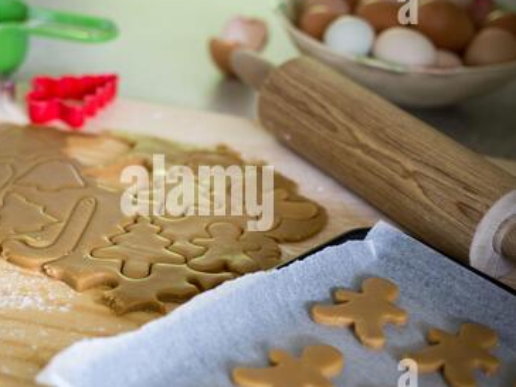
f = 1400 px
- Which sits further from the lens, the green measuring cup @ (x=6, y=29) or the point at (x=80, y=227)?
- The green measuring cup @ (x=6, y=29) is farther.
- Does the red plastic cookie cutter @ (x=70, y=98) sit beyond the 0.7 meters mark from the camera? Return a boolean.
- true
